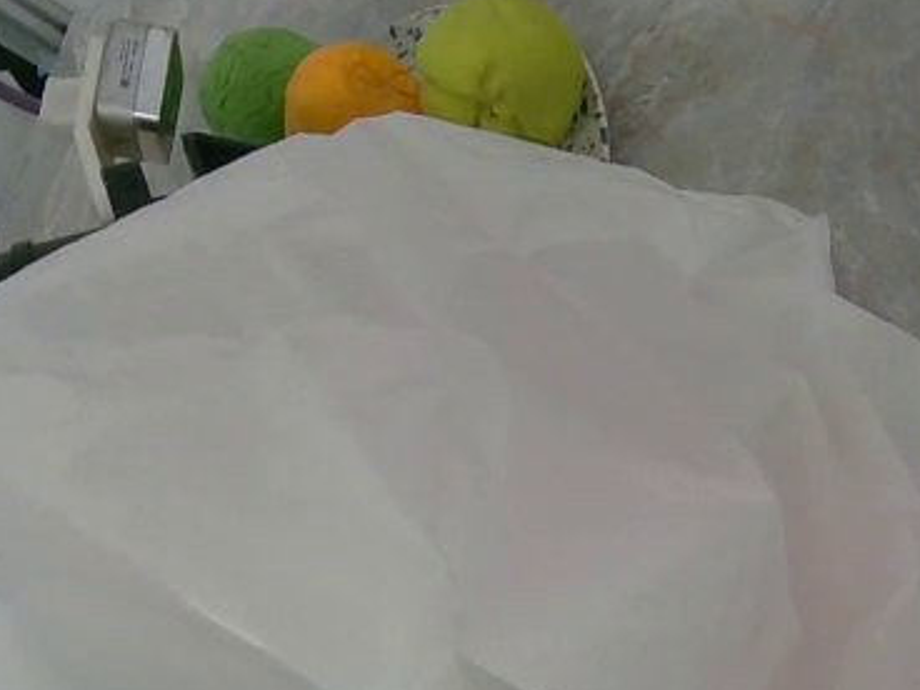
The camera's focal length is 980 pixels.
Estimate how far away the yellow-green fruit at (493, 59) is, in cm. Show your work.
Actual size ≈ 6.3 cm
Edge pixels: (421, 42), (584, 81)
Apparent size = √((584 - 421)² + (81 - 42)²) = 168 px
Distance = focal length × actual size / apparent size = 980 × 6.3 / 168 = 36.8 cm
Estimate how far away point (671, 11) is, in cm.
39.9
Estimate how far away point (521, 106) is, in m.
0.366
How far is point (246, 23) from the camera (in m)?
0.609
